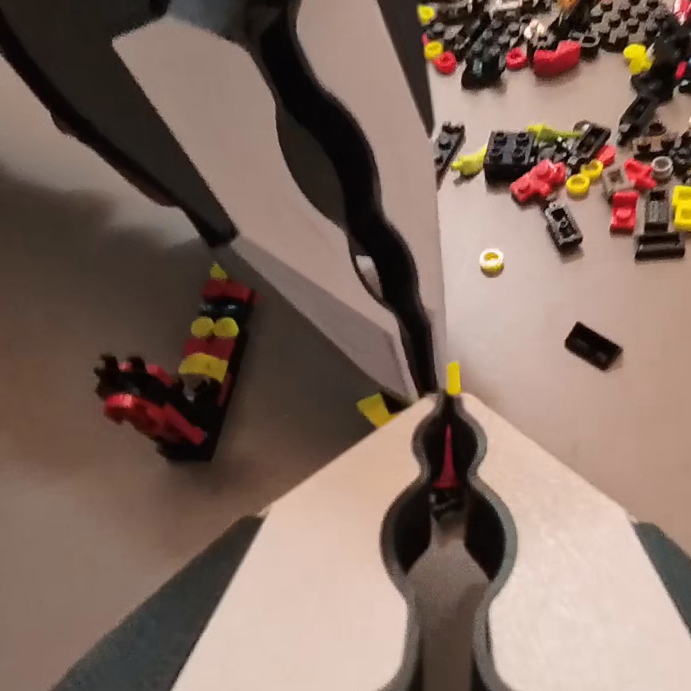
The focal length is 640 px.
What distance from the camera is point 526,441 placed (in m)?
0.108

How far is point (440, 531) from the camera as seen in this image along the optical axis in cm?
17.2

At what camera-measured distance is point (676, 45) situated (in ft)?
0.811

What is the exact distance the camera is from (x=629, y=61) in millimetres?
258

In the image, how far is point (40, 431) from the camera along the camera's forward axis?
236 mm

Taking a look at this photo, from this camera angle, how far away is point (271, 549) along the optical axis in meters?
0.088

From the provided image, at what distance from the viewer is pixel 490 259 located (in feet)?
0.730

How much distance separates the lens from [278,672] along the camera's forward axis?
6.9 centimetres

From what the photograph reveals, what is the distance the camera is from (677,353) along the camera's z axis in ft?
0.598
